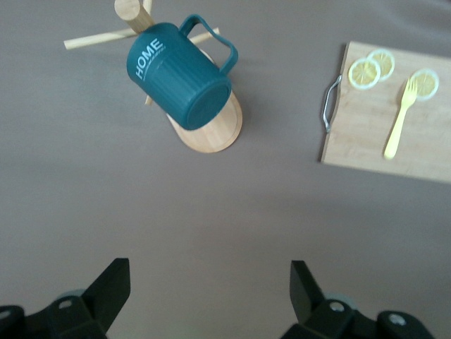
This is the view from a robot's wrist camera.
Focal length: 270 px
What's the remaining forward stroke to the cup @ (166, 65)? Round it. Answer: 12 cm
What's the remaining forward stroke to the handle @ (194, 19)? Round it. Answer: 16 cm
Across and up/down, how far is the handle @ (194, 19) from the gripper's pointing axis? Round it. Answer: 3 cm to the left, 22 cm up
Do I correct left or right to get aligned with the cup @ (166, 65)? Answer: Left
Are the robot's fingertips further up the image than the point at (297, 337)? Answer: Yes
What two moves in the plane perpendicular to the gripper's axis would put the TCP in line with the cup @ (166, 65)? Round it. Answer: 5 cm to the left, 16 cm up
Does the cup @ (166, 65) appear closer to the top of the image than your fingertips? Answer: Yes
